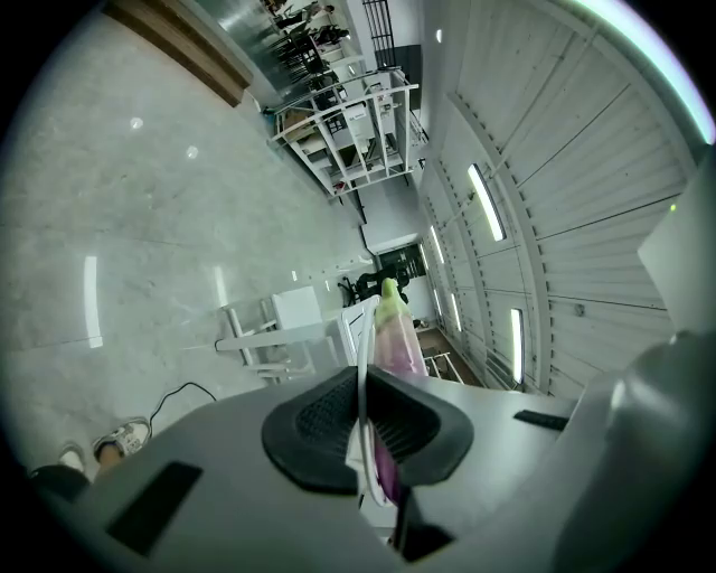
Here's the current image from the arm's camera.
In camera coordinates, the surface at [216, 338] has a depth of 0.76 m.
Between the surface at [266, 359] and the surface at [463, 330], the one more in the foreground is the surface at [266, 359].
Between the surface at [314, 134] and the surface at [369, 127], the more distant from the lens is the surface at [369, 127].
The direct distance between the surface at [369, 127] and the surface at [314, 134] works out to 2.50 m.
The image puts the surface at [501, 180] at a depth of 1.65 m.
